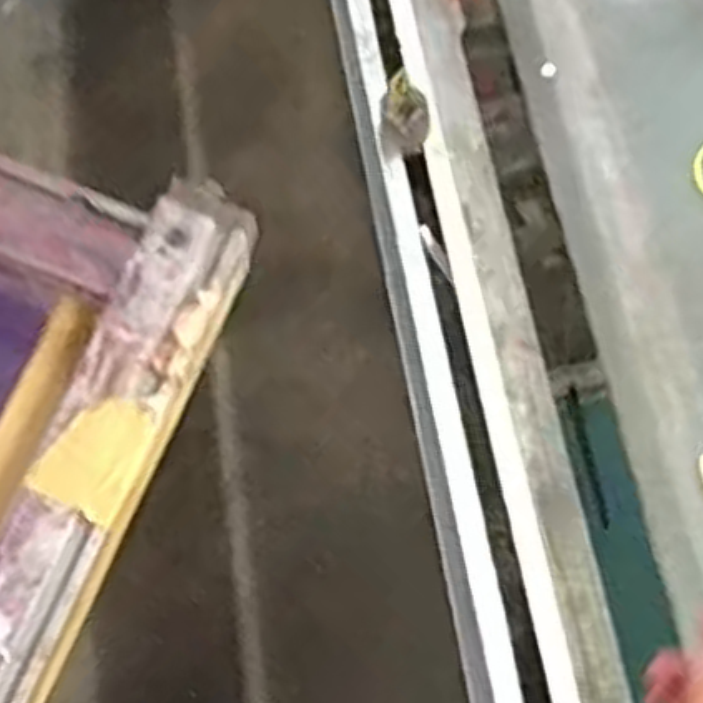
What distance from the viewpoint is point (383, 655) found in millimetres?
1432

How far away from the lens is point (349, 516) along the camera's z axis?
155.8 centimetres

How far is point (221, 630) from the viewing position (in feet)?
5.02

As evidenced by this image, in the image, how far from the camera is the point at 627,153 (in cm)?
87.1

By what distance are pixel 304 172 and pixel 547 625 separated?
1273mm

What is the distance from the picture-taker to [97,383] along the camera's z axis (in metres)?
0.46

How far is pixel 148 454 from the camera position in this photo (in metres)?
0.46

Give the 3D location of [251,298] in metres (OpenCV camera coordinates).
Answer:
(-0.154, -0.077, 1.797)

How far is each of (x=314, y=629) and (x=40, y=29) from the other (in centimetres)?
121.1

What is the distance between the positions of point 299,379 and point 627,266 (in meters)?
0.93

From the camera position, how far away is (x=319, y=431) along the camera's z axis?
1.65 metres

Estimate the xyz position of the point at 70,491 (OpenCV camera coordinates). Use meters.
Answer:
(-0.111, 0.057, 0.447)

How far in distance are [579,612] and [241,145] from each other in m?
1.36

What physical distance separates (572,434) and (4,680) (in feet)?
1.46

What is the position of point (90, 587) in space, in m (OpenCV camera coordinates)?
(-0.103, 0.095, 0.438)

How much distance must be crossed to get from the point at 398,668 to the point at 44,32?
1.32 m

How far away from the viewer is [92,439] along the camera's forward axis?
17.88 inches

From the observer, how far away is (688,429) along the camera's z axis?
73.8cm
